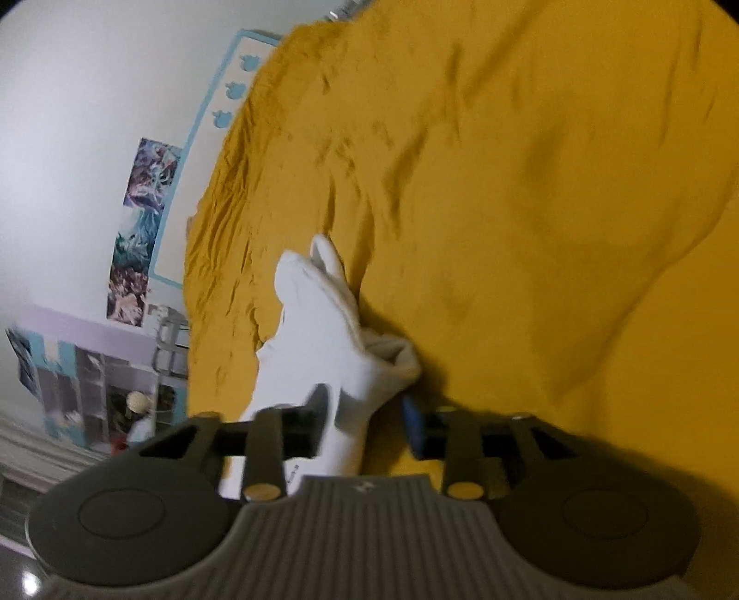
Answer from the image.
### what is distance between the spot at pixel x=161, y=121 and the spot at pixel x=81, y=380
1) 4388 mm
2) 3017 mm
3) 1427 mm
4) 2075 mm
4

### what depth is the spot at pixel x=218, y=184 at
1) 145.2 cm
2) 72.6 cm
1

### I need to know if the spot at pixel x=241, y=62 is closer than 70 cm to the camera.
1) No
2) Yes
1

